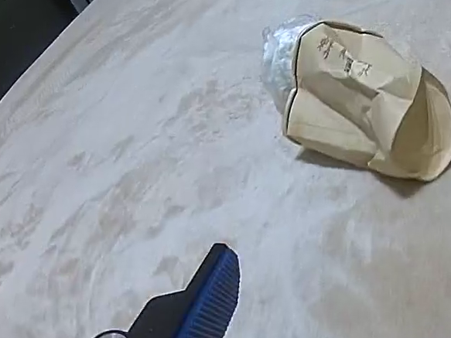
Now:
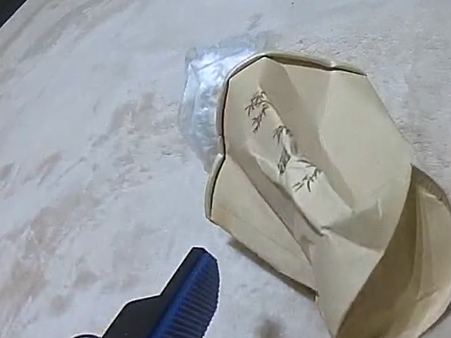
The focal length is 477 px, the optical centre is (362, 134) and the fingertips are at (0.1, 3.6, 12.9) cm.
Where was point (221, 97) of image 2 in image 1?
[295, 50]
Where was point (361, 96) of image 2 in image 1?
[384, 48]
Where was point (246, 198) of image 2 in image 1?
[315, 111]
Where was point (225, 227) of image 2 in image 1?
[297, 137]
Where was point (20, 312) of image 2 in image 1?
[113, 247]
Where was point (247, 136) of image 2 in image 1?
[320, 62]
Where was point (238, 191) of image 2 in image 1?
[309, 108]
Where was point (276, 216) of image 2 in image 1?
[339, 113]
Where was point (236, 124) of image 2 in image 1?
[309, 60]
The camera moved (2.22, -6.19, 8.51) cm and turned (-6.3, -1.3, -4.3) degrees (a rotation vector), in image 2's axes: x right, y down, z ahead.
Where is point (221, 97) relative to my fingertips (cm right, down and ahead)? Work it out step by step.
Match in image 1: (295, 50)
Lens distortion: small
With the camera's turn undone = (295, 50) rotated by (6.3, 1.3, 4.3) degrees = (313, -10)
Parallax in y = -10 - 97 = -107 px
Pixels from centre = -10 - 134 = -144 px
Depth = (focal length * move down - pixels from centre * move ahead) / parallax = (477 * (-6.19) - (-144) * 8.51) / (-107) = (-2952.63 - (-1225.44)) / (-107) = -1727.19 / (-107) = 16.1 cm
Right of the camera = (x - centre x) * depth / focal length = (221 - 362) * 16.1 / 477 = -4.8 cm
Down from the camera = (y - centre y) * depth / focal length = (97 - 134) * 16.1 / 477 = -1.2 cm
Offset = (right, down, depth) - fingertips = (-4.8, -1.2, 16.1) - (0.1, 3.6, 12.9) = (-4.9, -4.8, 3.2) cm
Between the fingers? no
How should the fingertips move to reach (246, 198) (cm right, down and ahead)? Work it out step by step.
Match in image 1: (315, 111)
Lens distortion: small
With the camera's turn undone = (315, 111) rotated by (6.3, 1.3, 4.3) degrees = (329, 55)
Parallax in y = 55 - 198 = -143 px
Pixels from centre = 55 - 134 = -79 px
Depth = (focal length * move down - pixels from centre * move ahead) / parallax = (477 * (-6.19) - (-79) * 8.51) / (-143) = (-2952.63 - (-672.29)) / (-143) = -2280.34 / (-143) = 15.9 cm
Right of the camera = (x - centre x) * depth / focal length = (246 - 362) * 15.9 / 477 = -3.9 cm
Down from the camera = (y - centre y) * depth / focal length = (198 - 134) * 15.9 / 477 = 2.1 cm
Offset = (right, down, depth) - fingertips = (-3.9, 2.1, 15.9) - (0.1, 3.6, 12.9) = (-4.0, -1.5, 3.0) cm
Between the fingers? no
